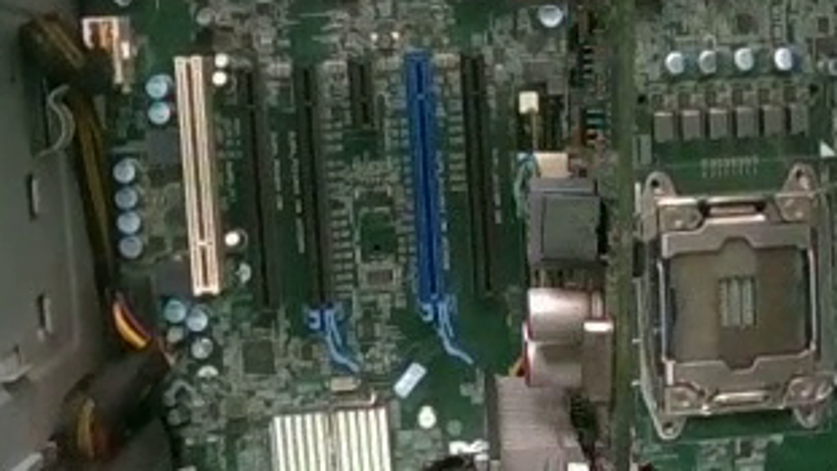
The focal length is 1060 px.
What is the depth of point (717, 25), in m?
0.399
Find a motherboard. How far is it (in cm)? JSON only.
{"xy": [348, 127], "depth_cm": 39.3}
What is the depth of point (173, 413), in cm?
39.4
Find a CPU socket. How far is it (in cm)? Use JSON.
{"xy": [736, 335], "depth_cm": 40.5}
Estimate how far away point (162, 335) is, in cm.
39.0
